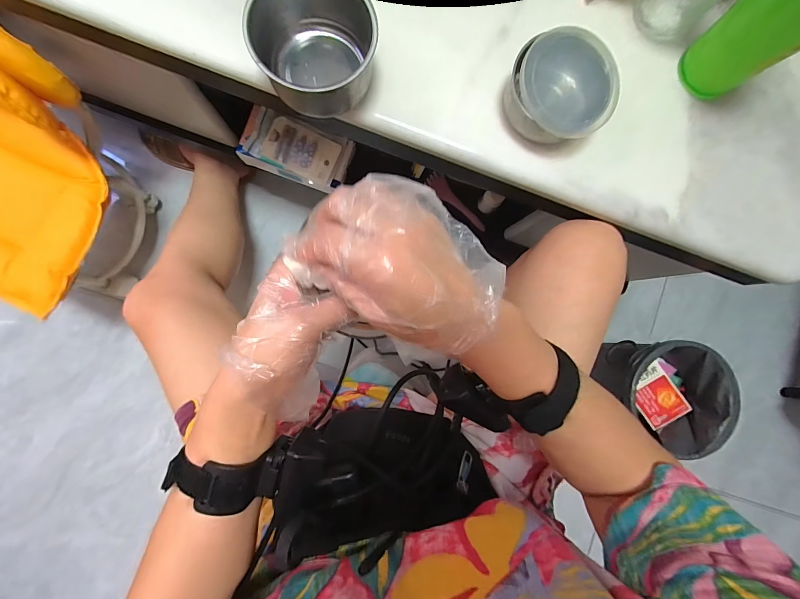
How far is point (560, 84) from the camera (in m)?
0.32
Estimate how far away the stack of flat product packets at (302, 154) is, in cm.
58.5
